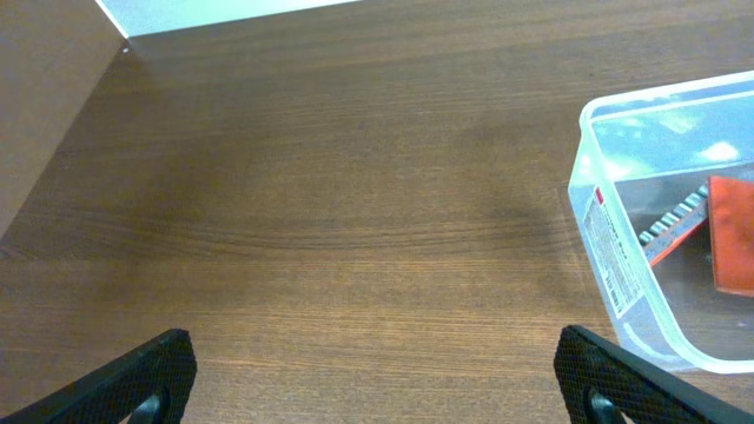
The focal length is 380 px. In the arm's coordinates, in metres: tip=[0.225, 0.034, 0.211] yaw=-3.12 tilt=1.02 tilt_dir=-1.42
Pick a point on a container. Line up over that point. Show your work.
Container: pixel (666, 134)
Spot straight below the gripper: (434, 412)
Gap right in the picture ≈ 0.197 m
Gap up in the picture ≈ 0.189 m
Picture right, in the arm's axes = (cos(yaw), sin(yaw)) = (cos(-3.12), sin(-3.12)) = (-1.000, -0.022)
Picture up, in the arm's axes = (-sin(yaw), cos(yaw)) = (0.022, -1.000)
Move = gap right * picture right + gap up * picture up = 0.197 * (-1.000, -0.022) + 0.189 * (0.022, -1.000) = (-0.193, -0.193) m
Target = tip + move = (0.225, 0.034) + (-0.193, -0.193) = (0.032, -0.159) m
Distance to move = sqrt((-0.193)^2 + (-0.193)^2) = 0.273 m
Lined up before moving (within 0.02 m)? 0.273 >= 0.02, so no
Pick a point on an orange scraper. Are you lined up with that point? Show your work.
Orange scraper: pixel (732, 192)
Spot straight below the gripper: (434, 412)
Gap right in the picture ≈ 0.241 m
Gap up in the picture ≈ 0.149 m
Picture right, in the arm's axes = (cos(yaw), sin(yaw)) = (cos(-3.12), sin(-3.12)) = (-1.000, -0.022)
Picture up, in the arm's axes = (-sin(yaw), cos(yaw)) = (0.022, -1.000)
Move = gap right * picture right + gap up * picture up = 0.241 * (-1.000, -0.022) + 0.149 * (0.022, -1.000) = (-0.238, -0.154) m
Target = tip + move = (0.225, 0.034) + (-0.238, -0.154) = (-0.013, -0.120) m
Distance to move = sqrt((-0.238)^2 + (-0.154)^2) = 0.283 m
Lined up (within 0.02 m)? 0.283 >= 0.02, so no
